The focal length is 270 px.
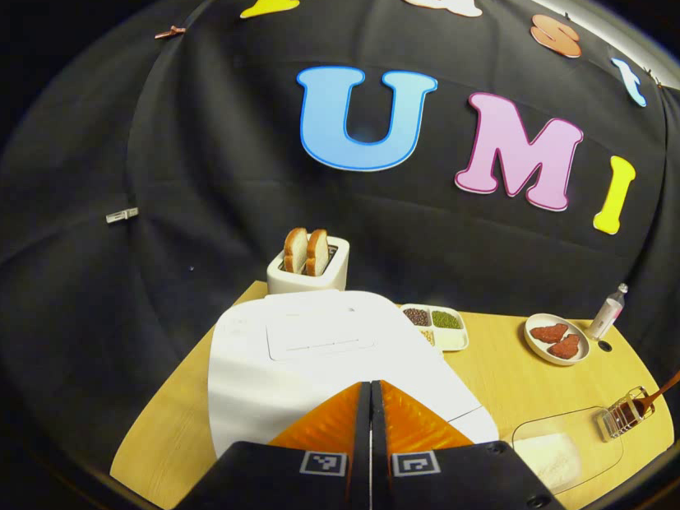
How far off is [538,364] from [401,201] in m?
0.554

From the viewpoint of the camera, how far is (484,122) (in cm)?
48.9

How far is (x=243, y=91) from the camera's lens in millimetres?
532

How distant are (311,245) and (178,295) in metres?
0.559

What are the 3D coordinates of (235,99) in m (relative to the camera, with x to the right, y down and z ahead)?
(-0.286, -0.461, 0.538)

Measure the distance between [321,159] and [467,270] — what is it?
50.3cm

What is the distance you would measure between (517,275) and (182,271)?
103.5 cm

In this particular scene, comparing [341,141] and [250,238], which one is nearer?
[341,141]

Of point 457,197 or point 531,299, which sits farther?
point 531,299

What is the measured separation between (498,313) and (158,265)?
1087 mm

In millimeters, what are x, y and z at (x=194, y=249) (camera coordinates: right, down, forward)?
(-445, -22, 715)

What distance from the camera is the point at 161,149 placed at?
57.6 centimetres

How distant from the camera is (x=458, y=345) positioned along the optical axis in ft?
1.620

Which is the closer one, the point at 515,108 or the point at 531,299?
the point at 515,108

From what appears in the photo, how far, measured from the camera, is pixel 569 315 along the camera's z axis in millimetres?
648

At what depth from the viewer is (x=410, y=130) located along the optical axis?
53.5 centimetres

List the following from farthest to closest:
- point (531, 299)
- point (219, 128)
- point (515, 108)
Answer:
point (531, 299)
point (219, 128)
point (515, 108)

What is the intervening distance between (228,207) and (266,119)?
0.282 meters

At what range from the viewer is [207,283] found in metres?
0.769

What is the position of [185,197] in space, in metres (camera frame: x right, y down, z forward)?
(-0.448, -0.188, 0.648)

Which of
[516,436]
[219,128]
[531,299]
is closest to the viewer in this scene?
[516,436]

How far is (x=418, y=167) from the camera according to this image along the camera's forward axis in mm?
571

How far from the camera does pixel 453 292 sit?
0.689 m
